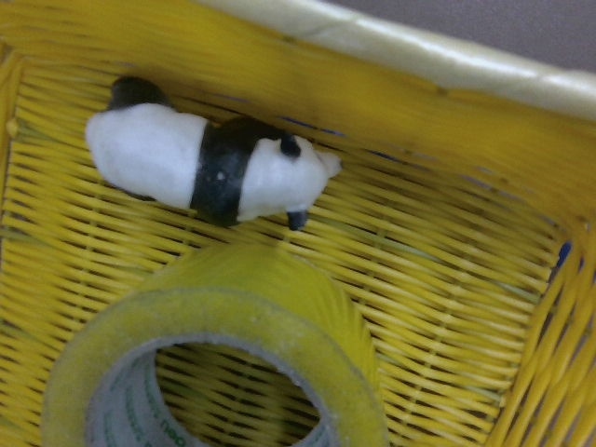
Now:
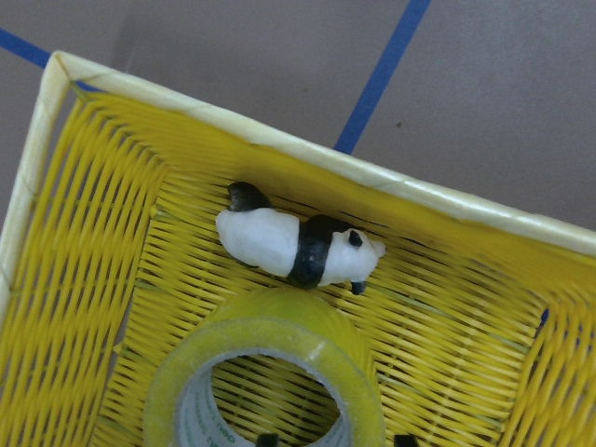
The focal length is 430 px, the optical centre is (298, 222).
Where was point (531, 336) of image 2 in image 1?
[544, 280]
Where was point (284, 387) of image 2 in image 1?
[216, 361]
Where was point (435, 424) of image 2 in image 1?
[413, 400]
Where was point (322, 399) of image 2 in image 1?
[266, 374]
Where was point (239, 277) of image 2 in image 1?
[143, 218]
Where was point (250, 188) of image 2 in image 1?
[140, 82]
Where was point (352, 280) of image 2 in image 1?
[288, 210]
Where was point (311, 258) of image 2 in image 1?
[220, 176]
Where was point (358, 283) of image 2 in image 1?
[298, 213]
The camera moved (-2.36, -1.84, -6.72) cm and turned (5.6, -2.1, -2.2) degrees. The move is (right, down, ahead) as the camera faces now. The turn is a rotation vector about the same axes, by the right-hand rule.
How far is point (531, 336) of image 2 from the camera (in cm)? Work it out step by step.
Match in image 1: (544, 280)
Lens distortion: small
Without the rotation = (544, 280) rotated by (-5.6, 2.1, 2.2) degrees = (567, 336)
Shift in x = 567 - 531 = 36 px
Pixels from centre = 567 - 298 = 269 px
Depth = (focal length * move right - pixels from centre * move ahead) / shift = (430 * (-2.36) - 269 * (-6.72)) / 36 = (-1014.8 - (-1807.68)) / 36 = 792.88 / 36 = 22.0 cm
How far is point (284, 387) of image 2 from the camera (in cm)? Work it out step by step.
Match in image 1: (216, 361)
Lens distortion: small
Without the rotation = (216, 361) rotated by (-5.6, 2.1, 2.2) degrees = (223, 405)
Shift in x = 223 - 284 = -61 px
Pixels from centre = 223 - 298 = -75 px
Depth = (focal length * move right - pixels from centre * move ahead) / shift = (430 * (-2.36) - (-75) * (-6.72)) / (-61) = (-1014.8 - 504) / (-61) = -1518.8 / (-61) = 24.9 cm
